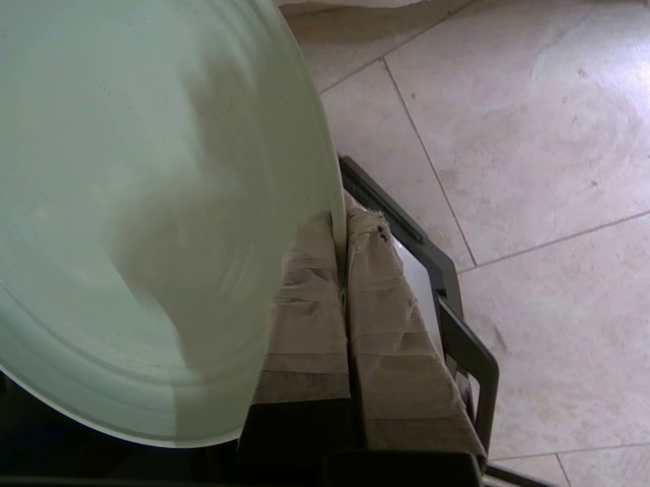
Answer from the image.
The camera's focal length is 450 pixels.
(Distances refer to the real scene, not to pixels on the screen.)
Say how far the point at (x=551, y=331) is from the point at (x=523, y=332). Spell it out. Four centimetres
Between the point at (x=523, y=332) and the point at (x=216, y=322), which is nearer the lens? The point at (x=216, y=322)
What's the z-distance of the point at (x=497, y=101) from the camera? Spell it out. Sixty-one centimetres
Distance of the point at (x=516, y=220) from the lens? Spell it out. Sixty-five centimetres
Give me the depth of the point at (x=551, y=331). Spell it out. Sixty-seven centimetres
Is the point at (x=75, y=129) located more distant from the camera compared to the point at (x=618, y=445)? No
What's the 3D distance the point at (x=216, y=322) to the point at (x=497, y=101)? Spell it out. Fifty-five centimetres
